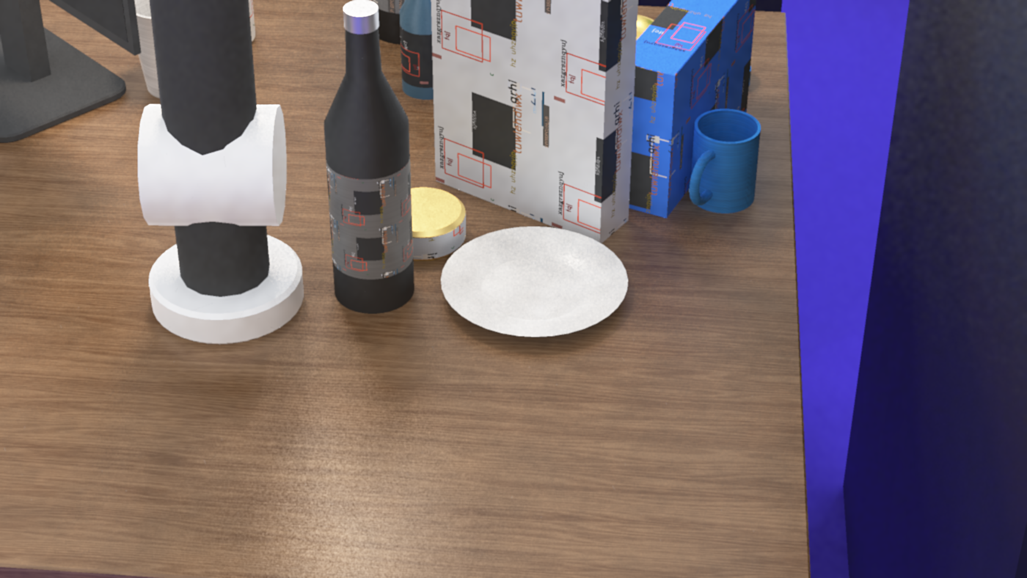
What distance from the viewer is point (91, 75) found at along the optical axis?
2.171 metres

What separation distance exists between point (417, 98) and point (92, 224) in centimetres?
39.7

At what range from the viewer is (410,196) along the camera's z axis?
5.893 feet

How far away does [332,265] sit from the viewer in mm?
1898

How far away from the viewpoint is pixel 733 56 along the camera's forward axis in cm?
202.9

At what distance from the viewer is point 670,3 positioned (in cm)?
198.2

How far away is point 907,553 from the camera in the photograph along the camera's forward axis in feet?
6.749

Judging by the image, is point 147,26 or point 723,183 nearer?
point 723,183

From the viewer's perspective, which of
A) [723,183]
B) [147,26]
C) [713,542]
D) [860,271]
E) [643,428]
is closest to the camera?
[713,542]

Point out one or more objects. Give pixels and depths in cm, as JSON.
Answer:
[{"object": "plate", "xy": [534, 281], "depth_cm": 187.1}, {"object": "mug", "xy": [725, 161], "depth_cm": 193.5}]

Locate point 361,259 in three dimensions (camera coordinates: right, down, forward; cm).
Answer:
(-14.0, -2.7, 179.9)

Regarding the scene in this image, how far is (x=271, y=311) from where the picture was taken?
5.883ft

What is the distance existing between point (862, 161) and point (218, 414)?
1.953 meters

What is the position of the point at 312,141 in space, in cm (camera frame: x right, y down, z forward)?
(-21.3, -15.7, 208.0)

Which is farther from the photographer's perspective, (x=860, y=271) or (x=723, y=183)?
(x=860, y=271)

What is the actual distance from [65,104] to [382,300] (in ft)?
1.675

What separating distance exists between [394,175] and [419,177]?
0.268m

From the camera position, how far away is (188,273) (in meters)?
1.797
